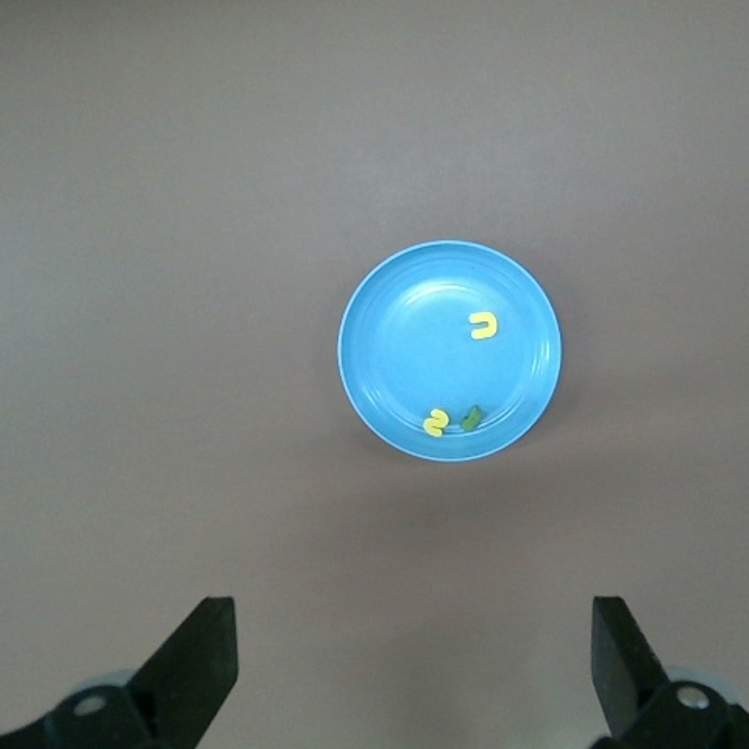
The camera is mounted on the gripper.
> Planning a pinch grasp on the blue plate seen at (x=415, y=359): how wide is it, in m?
around 0.197 metres
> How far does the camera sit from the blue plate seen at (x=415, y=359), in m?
around 0.557 metres
